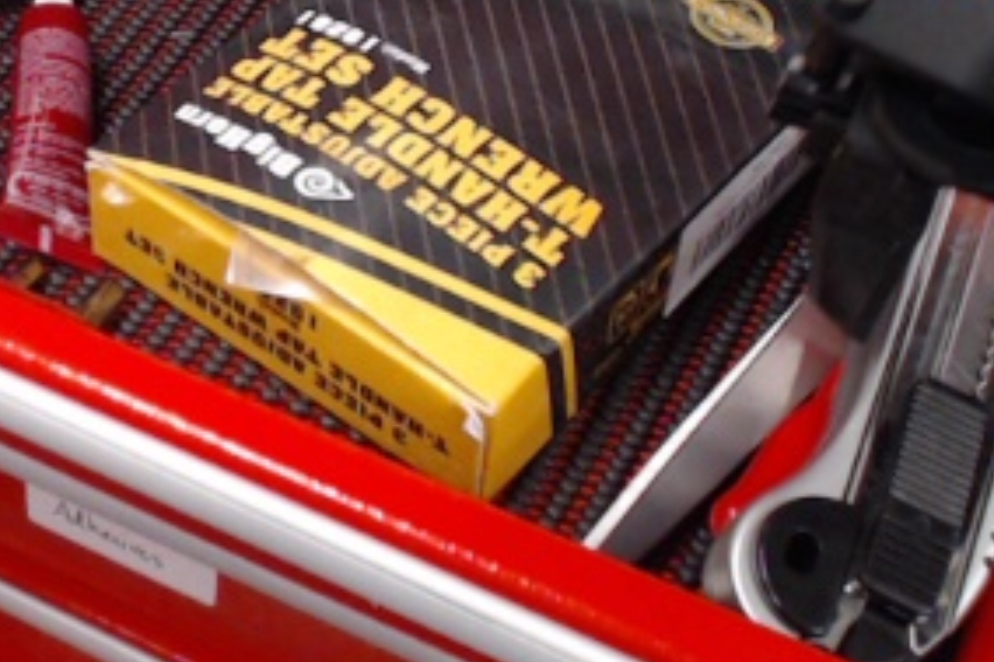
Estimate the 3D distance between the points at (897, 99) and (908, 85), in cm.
0.3
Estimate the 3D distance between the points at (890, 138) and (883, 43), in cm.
1.7
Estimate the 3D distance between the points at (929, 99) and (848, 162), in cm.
1.5
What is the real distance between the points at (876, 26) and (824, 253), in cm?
4.7
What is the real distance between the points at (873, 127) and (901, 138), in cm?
0.4
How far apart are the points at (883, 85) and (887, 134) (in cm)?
0.8
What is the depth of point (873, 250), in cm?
34.1
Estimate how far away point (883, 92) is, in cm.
32.5
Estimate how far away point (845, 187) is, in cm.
33.2
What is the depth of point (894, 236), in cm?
33.6
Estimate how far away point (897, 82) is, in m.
0.33
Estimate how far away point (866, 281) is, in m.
0.35
